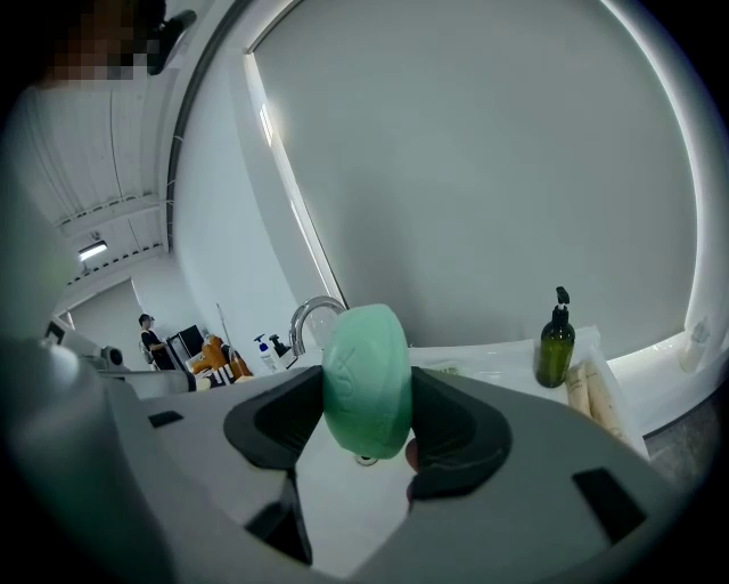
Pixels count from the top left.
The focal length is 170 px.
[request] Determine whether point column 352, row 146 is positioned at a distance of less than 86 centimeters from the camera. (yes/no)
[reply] Yes
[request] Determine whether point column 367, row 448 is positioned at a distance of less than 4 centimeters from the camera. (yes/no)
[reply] No
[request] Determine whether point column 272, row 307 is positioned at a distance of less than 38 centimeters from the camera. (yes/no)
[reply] No
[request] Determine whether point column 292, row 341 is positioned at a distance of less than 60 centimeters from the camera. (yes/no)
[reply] Yes
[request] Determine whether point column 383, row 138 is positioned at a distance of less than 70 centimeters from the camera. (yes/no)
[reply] Yes
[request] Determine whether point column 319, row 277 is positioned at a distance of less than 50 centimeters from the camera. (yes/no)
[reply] No
